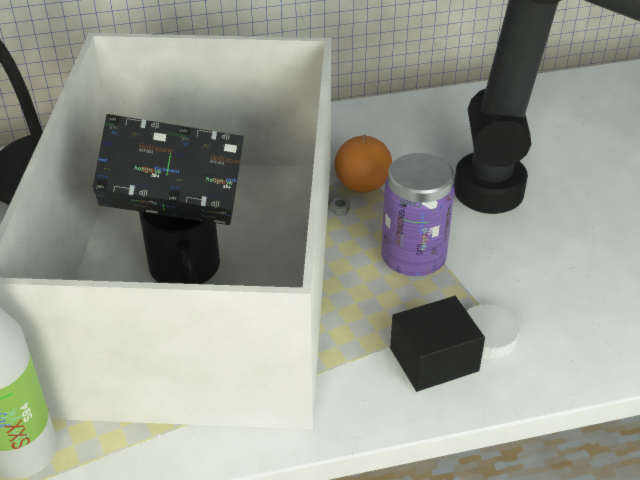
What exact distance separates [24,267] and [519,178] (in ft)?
1.747

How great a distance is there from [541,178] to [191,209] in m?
0.435

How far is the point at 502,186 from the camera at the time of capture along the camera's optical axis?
1020mm

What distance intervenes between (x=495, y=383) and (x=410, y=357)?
0.282 feet

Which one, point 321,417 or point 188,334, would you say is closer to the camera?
point 188,334

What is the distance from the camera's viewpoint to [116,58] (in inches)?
39.88

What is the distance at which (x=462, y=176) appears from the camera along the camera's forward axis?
103.4 cm

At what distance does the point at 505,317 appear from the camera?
2.964ft

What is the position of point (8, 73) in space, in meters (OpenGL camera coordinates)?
(-0.327, 0.175, -0.981)

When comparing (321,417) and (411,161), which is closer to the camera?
(321,417)

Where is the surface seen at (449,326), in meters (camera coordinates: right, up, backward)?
(0.118, -0.079, -0.848)

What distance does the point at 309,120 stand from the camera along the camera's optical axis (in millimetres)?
1055

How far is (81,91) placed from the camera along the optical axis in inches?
37.78

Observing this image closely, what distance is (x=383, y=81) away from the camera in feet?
4.543

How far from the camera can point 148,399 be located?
0.807 meters

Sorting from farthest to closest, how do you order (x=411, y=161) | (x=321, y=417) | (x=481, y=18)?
(x=481, y=18), (x=411, y=161), (x=321, y=417)

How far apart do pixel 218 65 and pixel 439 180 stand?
11.21 inches

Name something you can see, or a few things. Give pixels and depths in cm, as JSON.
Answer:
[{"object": "nut", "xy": [340, 206], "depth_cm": 104.9}, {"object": "box", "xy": [436, 343], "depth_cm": 83.3}]
